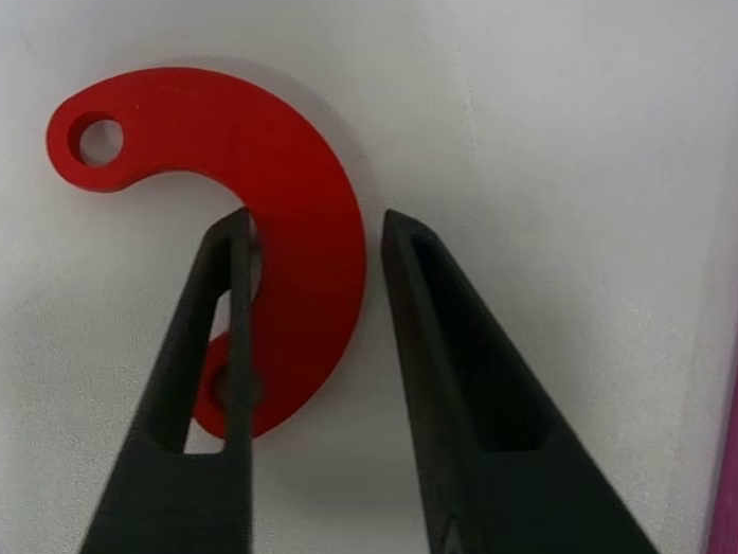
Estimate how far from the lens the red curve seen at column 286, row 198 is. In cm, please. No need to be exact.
13 centimeters.
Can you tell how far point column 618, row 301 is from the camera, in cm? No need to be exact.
14 centimeters.
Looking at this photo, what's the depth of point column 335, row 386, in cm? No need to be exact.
13 centimeters.
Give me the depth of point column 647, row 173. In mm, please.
139 millimeters.
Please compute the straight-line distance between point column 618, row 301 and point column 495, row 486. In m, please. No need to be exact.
0.07 meters.
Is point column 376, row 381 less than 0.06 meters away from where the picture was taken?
No.
